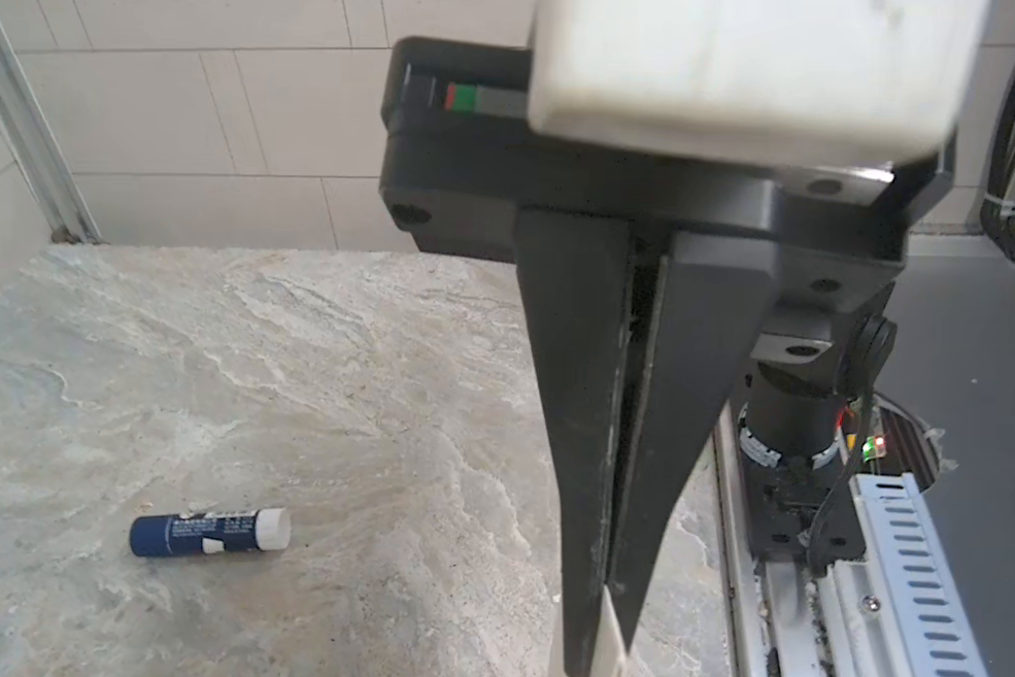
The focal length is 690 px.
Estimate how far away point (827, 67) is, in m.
0.048
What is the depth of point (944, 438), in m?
0.510
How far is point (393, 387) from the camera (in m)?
0.580
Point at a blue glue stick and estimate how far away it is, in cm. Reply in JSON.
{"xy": [208, 532], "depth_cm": 44.9}
